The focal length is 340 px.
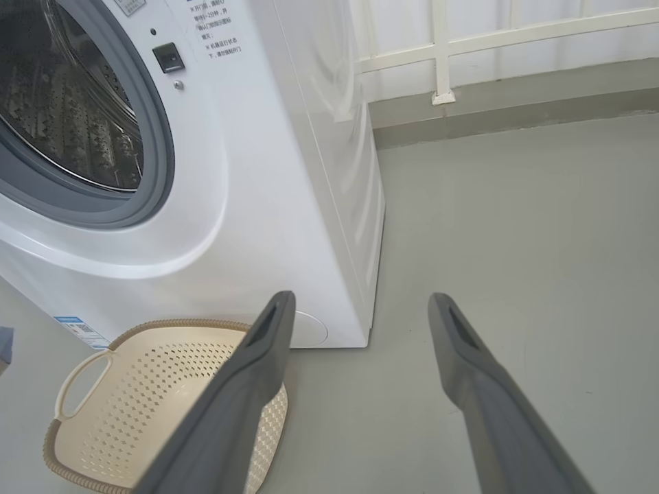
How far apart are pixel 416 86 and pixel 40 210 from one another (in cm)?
96.5

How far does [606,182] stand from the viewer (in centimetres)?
65.0

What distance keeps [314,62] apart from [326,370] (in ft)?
1.378

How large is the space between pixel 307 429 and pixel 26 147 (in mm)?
544

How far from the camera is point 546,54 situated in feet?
3.084

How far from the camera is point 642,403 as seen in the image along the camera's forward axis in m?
0.356

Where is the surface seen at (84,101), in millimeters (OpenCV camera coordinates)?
(-404, -240, 567)

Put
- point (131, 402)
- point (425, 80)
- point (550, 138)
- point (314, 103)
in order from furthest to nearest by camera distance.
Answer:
1. point (425, 80)
2. point (550, 138)
3. point (131, 402)
4. point (314, 103)

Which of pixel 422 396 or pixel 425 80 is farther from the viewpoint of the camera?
pixel 425 80

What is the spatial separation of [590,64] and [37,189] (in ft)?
4.404

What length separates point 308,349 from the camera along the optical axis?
0.556 meters

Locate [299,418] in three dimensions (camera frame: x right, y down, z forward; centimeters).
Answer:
(-4.1, 24.1, 47.4)

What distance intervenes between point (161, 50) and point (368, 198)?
369mm

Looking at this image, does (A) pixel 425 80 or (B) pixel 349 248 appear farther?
(A) pixel 425 80

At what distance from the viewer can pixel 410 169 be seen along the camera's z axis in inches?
35.46

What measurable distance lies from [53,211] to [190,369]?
1.005 feet

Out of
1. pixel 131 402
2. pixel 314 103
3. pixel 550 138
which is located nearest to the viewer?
pixel 314 103

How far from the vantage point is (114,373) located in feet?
1.685

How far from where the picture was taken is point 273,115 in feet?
0.951

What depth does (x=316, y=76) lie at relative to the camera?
1.184ft

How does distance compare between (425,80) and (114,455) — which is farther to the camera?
(425,80)

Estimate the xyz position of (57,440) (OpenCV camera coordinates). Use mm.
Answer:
(-343, 245, 430)

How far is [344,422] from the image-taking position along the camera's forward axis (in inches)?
17.80
